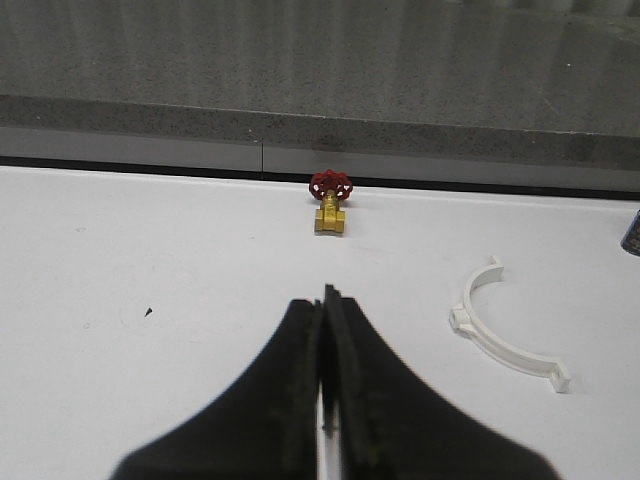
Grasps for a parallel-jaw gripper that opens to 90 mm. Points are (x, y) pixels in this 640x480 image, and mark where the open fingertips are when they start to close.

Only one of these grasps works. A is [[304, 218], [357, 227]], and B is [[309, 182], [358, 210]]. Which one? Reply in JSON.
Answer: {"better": "A", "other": "blocked"}

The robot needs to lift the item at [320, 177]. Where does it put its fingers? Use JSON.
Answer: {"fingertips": [[311, 205], [346, 206]]}

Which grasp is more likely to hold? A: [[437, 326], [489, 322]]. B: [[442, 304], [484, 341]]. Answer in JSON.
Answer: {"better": "A", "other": "finger_hits_object"}

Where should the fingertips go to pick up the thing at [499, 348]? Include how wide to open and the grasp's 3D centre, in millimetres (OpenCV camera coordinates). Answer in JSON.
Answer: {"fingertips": [[433, 318], [489, 320]], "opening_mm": 53, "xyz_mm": [132, 95, 461]}

